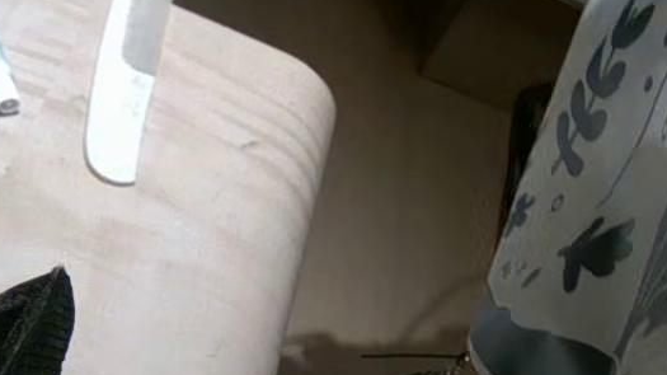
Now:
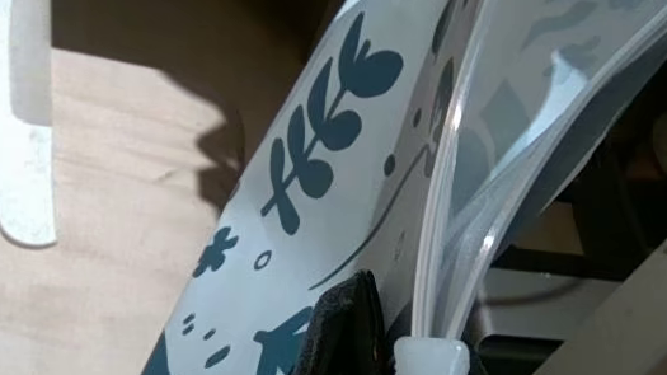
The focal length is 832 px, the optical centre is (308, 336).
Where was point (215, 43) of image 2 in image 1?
[337, 36]
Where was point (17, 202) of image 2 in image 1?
[107, 139]
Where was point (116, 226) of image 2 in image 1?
[192, 181]
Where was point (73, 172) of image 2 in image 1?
[165, 122]
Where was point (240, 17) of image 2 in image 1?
[367, 15]
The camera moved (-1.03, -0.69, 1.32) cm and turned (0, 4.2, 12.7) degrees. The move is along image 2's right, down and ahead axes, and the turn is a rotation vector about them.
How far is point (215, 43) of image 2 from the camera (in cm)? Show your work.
In image 1: (337, 36)
Lens distortion: small
With the camera's turn undone = (337, 36) rotated by (0, -4.2, -12.7) degrees = (210, 43)
Parallax in x = 210 - 215 = -5 px, too small to triangulate
Depth by eye ≈ 155.8 cm
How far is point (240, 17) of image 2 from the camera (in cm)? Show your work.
In image 1: (367, 15)
Lens distortion: small
With the camera's turn undone = (367, 15) rotated by (0, -4.2, -12.7) degrees = (234, 16)
Parallax in x = 234 - 240 = -6 px, too small to triangulate
Depth by eye ≈ 162.5 cm
